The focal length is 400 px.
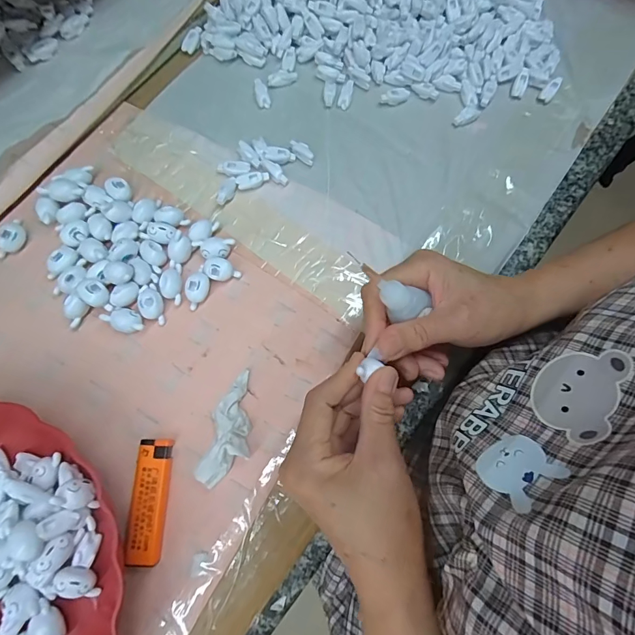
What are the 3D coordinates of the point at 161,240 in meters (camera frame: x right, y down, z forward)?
(-0.129, -0.064, 0.326)

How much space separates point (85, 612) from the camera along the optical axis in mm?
262

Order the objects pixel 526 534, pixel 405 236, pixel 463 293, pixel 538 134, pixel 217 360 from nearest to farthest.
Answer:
pixel 526 534 → pixel 463 293 → pixel 217 360 → pixel 405 236 → pixel 538 134

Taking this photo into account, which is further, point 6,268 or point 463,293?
point 6,268

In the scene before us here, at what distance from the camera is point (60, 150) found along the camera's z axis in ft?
1.163

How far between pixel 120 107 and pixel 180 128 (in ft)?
0.214

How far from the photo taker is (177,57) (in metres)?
0.391

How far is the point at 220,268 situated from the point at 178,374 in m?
0.089

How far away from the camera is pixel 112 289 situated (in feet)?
1.030

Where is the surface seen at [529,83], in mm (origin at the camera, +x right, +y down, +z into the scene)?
(208, -230, 389)

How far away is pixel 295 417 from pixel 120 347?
149 mm

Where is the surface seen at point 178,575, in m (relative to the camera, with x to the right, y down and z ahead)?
(-0.094, 0.175, 0.268)

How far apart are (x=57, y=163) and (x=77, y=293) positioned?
142mm

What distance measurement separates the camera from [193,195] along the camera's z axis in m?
0.351

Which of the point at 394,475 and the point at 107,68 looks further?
the point at 107,68

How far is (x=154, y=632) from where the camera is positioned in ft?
0.856

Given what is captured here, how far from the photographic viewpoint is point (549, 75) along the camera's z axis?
0.392m

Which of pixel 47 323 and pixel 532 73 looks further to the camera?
pixel 532 73

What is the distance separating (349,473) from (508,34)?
0.452 m

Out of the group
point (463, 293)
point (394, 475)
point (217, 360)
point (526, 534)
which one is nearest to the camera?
point (526, 534)

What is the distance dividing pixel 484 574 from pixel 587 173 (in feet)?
1.225

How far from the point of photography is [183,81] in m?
0.385

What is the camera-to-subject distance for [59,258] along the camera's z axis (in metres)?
0.317
